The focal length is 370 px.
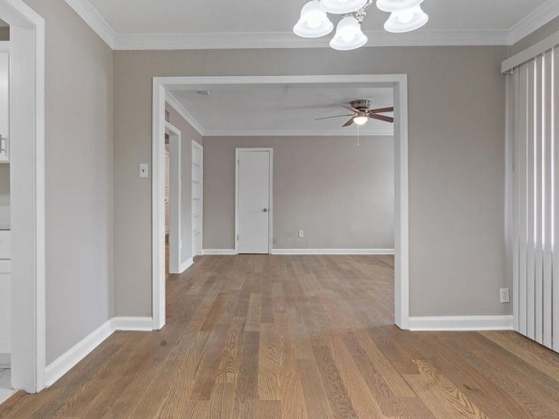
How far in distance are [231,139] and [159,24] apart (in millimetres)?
4375

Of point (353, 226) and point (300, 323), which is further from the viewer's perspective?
point (353, 226)

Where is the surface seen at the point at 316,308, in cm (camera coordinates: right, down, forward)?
(36, 98, 376)

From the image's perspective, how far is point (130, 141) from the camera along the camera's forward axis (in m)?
3.06

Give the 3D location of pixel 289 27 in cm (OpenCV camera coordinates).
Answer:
(7, -146, 295)

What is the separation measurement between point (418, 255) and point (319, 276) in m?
2.29

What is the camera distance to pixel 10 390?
2.02 m

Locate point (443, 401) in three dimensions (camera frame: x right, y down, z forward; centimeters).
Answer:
(87, 102, 207)

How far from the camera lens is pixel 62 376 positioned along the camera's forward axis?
2.23 metres

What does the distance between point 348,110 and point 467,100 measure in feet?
9.27

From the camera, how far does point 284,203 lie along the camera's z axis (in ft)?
24.0

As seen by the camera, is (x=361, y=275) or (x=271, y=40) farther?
(x=361, y=275)

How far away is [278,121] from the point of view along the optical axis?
6524 millimetres

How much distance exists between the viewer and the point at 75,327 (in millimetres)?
2445

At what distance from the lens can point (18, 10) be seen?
6.05ft

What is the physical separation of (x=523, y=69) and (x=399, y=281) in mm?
1935

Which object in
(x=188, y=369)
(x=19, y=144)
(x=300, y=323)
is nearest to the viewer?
(x=19, y=144)

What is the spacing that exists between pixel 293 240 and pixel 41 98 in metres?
5.69

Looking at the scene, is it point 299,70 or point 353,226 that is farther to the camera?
point 353,226

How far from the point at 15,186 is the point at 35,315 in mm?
730

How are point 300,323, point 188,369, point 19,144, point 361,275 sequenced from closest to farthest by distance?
point 19,144 < point 188,369 < point 300,323 < point 361,275

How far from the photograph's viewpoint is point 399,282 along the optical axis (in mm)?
3189

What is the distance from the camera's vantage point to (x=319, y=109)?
18.6ft
